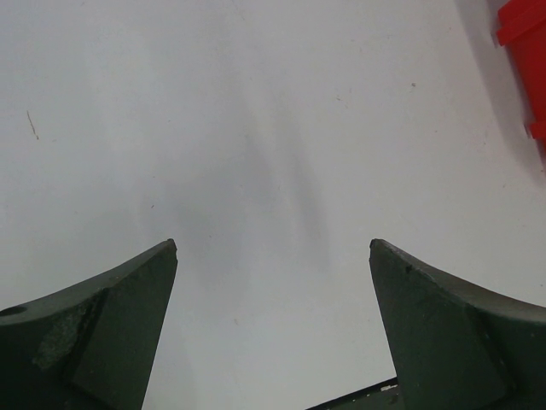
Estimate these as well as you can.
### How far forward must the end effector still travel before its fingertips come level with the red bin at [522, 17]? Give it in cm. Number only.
21.3

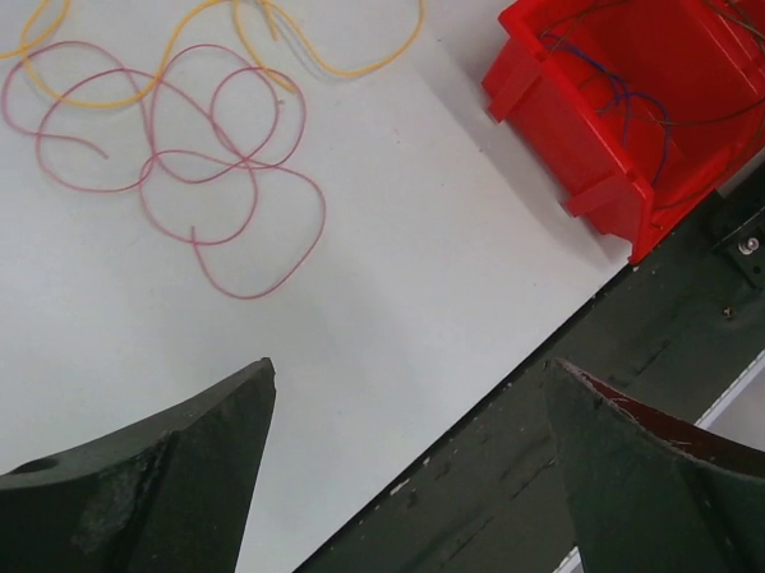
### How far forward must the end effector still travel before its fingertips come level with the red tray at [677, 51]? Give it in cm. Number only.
27.6

